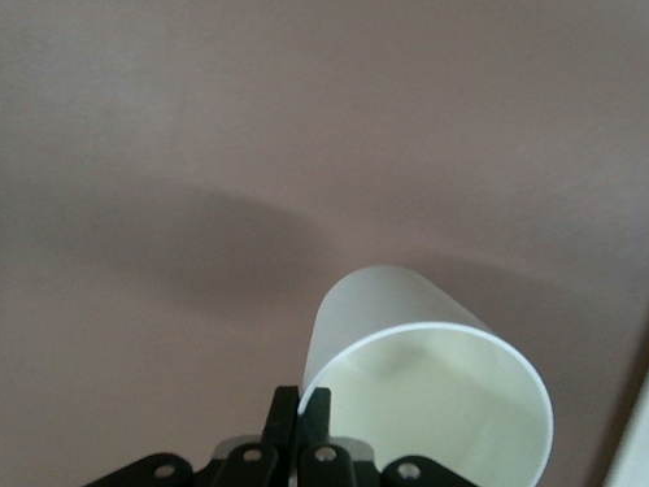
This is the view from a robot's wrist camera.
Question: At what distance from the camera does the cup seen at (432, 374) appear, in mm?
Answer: It's about 221 mm away.

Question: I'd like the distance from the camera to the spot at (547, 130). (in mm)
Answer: Close to 298 mm.

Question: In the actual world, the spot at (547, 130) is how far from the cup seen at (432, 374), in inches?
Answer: About 6.7 in apart.

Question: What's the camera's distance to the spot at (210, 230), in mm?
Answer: The depth is 311 mm.

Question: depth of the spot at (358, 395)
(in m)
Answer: 0.227 m.

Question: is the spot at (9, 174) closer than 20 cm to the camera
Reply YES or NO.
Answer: NO

